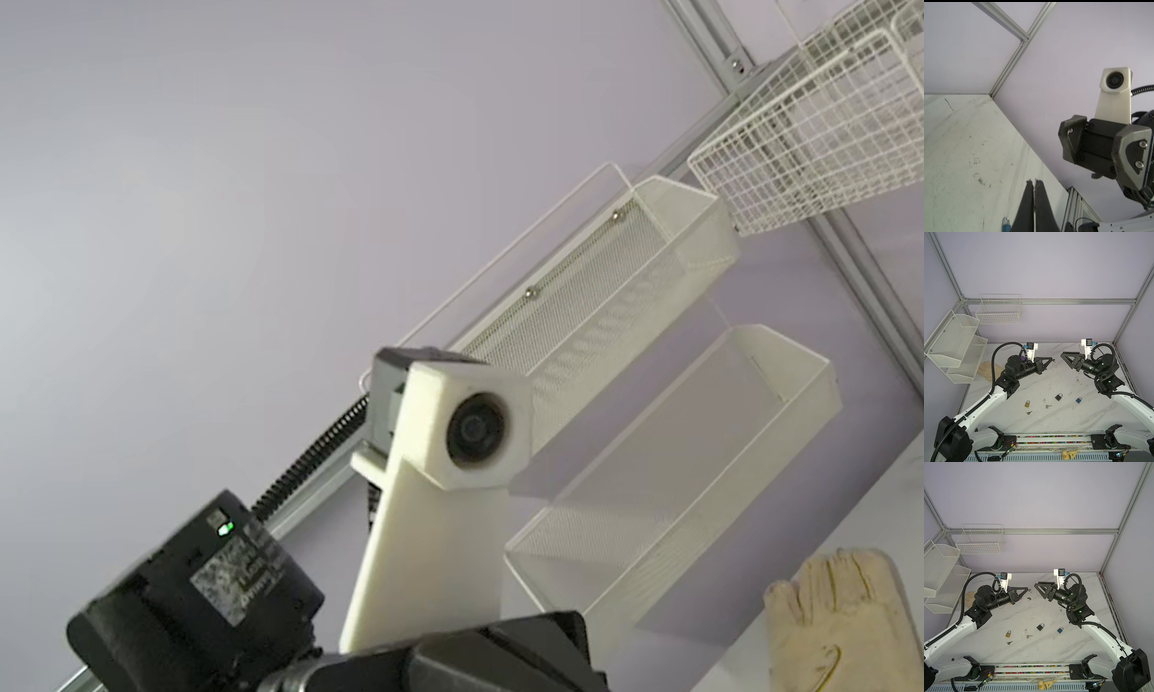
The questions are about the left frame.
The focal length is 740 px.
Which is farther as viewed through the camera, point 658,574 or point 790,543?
point 790,543

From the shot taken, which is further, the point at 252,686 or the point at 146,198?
the point at 146,198

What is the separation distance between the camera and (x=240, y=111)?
71.9cm

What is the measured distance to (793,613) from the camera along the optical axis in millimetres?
662

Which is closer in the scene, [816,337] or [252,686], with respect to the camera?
[252,686]

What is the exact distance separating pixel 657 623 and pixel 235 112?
2.001 ft

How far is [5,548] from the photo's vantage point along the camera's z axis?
2.286ft

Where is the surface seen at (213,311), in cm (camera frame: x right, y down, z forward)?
(-20.8, -2.6, 71.3)

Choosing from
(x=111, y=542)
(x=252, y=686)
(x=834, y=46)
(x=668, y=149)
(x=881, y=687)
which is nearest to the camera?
(x=252, y=686)

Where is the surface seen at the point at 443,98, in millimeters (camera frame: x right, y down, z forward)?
(-11, -218, 734)

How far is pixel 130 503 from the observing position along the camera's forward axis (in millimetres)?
705

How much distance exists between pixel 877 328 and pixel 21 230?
0.829 meters

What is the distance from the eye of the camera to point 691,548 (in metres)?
0.612

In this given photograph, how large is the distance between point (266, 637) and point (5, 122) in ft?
1.934

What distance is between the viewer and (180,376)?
0.710m

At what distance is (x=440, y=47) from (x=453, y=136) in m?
0.078

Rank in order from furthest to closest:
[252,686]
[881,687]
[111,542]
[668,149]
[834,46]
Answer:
[668,149] → [111,542] → [834,46] → [881,687] → [252,686]

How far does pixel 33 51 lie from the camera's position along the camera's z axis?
70.5cm

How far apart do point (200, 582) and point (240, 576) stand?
0.044 feet

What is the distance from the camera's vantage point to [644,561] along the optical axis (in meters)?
0.589

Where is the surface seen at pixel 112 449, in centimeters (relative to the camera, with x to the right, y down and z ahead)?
(-28.8, 8.6, 70.4)

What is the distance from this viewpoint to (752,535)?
75.6 cm

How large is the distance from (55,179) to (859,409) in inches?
31.63
